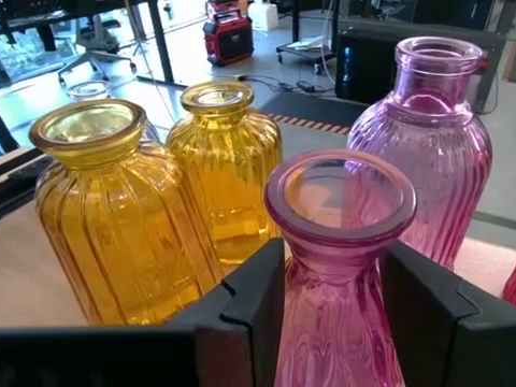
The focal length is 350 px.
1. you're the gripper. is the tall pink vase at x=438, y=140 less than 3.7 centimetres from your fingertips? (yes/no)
no
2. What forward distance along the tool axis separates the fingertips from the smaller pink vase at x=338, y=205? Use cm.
0.7 centimetres
